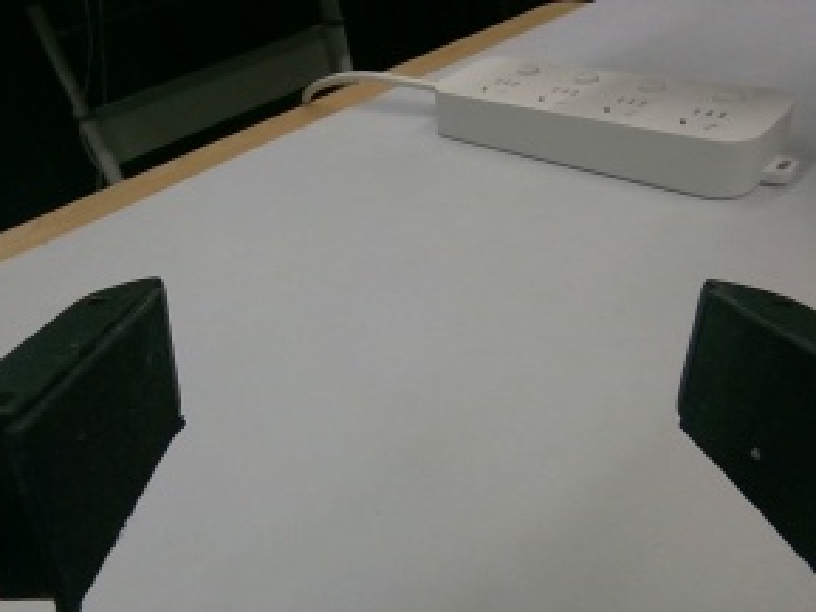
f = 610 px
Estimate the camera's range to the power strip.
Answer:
29.9 centimetres
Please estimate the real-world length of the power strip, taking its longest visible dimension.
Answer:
19.6 centimetres
